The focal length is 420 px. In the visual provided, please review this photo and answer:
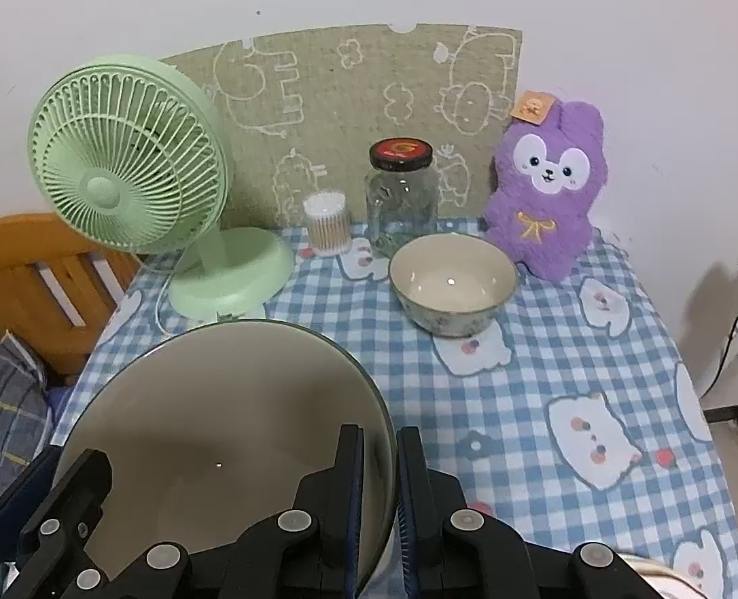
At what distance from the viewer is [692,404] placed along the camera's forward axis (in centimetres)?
33.1

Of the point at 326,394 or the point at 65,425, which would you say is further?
the point at 65,425

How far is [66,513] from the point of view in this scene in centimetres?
9.2

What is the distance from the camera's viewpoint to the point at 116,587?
0.05 meters

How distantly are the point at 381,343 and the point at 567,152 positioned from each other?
0.992ft

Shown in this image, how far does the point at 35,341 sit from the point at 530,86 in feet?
3.63

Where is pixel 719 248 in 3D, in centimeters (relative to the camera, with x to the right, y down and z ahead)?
(64.3, -11.0, 56.7)

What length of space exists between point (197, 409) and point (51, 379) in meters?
0.99

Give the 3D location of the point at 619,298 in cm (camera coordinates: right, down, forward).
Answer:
(29.9, -0.6, 43.8)

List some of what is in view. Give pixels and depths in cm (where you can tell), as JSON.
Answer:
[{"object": "checked tablecloth", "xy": [550, 355], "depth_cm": 40.2}, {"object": "glass jar", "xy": [399, 193]}, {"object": "swab pot", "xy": [326, 221], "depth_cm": 50.4}, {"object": "purple plush", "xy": [544, 193], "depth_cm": 43.5}, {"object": "green fan", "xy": [128, 172], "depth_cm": 29.3}, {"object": "smaller cream bowl", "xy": [453, 282], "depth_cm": 44.7}]

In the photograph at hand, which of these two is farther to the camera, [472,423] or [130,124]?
[472,423]

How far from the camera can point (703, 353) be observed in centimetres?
76.5

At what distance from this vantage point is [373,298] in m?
0.48

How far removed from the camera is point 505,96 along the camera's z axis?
0.46 metres

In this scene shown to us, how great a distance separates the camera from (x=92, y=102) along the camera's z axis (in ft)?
0.83

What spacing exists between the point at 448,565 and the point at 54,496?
117 millimetres

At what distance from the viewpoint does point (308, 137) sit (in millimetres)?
510

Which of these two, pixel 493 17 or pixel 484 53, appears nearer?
pixel 493 17
